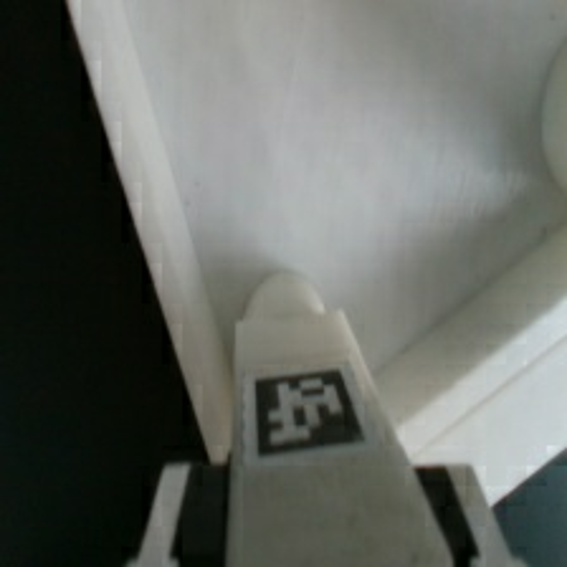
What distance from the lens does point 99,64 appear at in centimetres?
10.1

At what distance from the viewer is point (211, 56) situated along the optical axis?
4.99 inches

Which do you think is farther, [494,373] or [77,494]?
[77,494]

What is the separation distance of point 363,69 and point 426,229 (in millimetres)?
38

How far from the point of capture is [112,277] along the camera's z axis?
135mm

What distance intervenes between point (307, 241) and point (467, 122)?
0.191ft

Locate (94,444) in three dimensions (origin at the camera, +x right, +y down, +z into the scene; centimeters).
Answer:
(-6.9, 3.3, 14.3)

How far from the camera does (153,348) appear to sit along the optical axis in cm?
14.0

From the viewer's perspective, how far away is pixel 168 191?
0.405ft

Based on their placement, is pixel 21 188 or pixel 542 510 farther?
pixel 542 510

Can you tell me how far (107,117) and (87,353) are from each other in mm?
57

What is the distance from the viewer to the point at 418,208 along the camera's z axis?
0.14m

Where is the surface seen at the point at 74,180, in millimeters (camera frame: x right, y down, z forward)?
(-69, -18, 130)

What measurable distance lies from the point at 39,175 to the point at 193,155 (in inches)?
1.94

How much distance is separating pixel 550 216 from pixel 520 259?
13mm

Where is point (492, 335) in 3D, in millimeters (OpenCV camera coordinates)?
(65, 10, 128)

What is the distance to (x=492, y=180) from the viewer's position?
13.9 cm

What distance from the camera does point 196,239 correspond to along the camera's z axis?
0.13 metres

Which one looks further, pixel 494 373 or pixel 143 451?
pixel 143 451

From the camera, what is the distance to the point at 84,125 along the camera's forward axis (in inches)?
5.02

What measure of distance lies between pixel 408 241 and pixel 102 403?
112 millimetres
